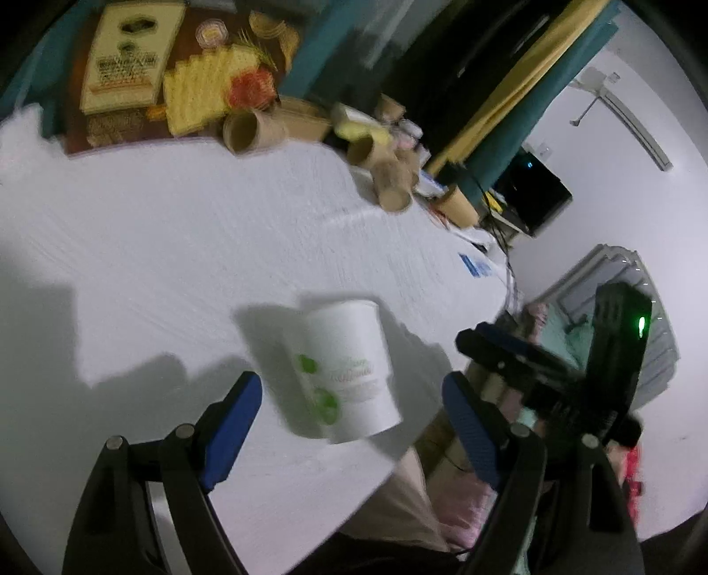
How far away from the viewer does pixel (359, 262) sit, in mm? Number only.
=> 320
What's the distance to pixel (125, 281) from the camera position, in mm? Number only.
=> 162
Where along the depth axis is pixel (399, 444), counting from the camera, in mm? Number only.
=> 206
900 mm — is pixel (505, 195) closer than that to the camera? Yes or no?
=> no
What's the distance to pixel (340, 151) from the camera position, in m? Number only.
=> 0.521
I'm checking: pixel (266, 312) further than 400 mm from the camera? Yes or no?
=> no
